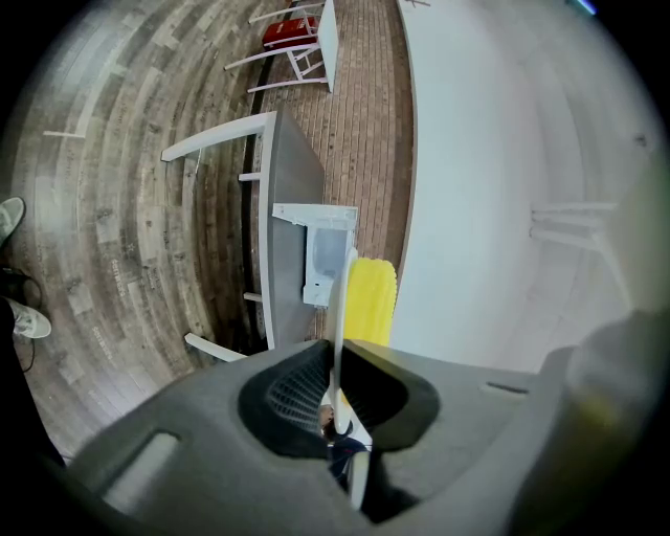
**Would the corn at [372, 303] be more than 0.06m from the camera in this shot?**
Yes.

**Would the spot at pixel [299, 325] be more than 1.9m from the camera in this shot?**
No.

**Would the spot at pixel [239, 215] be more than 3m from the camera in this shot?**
No.

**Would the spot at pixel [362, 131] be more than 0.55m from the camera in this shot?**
Yes.

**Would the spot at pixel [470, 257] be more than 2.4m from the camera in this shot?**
No.

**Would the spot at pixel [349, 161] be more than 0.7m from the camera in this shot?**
Yes.

